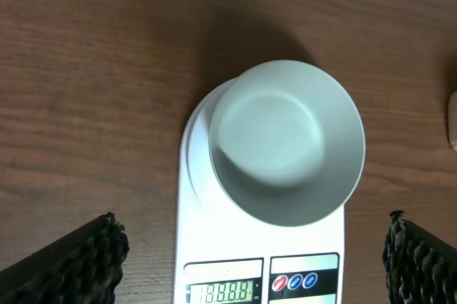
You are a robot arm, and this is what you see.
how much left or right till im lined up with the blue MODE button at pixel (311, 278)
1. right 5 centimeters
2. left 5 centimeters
1. right 5 centimeters
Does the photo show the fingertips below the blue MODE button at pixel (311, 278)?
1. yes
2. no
2. no
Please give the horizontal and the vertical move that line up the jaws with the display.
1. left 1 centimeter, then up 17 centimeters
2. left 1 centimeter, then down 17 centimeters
2. left 1 centimeter, then down 17 centimeters
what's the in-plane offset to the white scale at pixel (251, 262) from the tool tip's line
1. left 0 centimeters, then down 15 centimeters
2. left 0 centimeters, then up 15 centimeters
1. left 0 centimeters, then down 15 centimeters
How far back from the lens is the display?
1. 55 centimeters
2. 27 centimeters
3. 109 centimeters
2. 27 centimeters
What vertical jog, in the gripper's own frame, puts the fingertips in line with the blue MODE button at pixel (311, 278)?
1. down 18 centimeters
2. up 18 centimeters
1. down 18 centimeters
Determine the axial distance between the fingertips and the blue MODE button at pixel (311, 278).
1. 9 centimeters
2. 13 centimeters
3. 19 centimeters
2. 13 centimeters
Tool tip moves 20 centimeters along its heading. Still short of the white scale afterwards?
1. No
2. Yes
1. No
